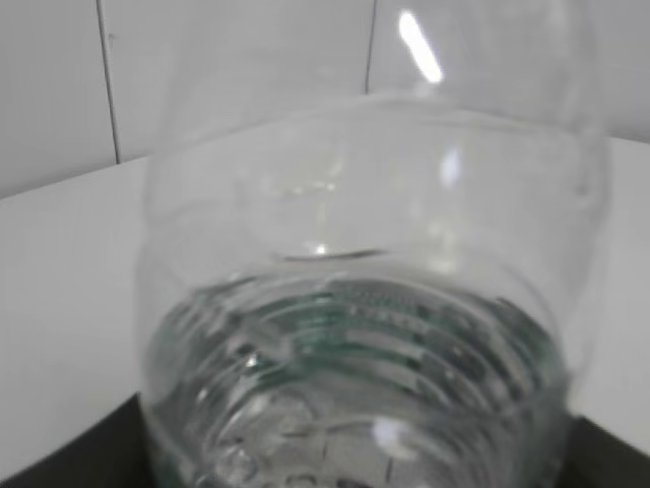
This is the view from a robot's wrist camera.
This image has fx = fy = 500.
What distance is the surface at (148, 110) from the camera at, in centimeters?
41.2
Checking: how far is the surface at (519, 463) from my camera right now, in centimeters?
8.4
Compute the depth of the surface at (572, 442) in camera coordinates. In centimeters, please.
7.6
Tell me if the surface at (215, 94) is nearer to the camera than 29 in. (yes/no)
yes
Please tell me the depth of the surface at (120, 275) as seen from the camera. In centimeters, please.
25.5
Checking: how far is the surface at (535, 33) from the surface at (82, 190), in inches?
19.7
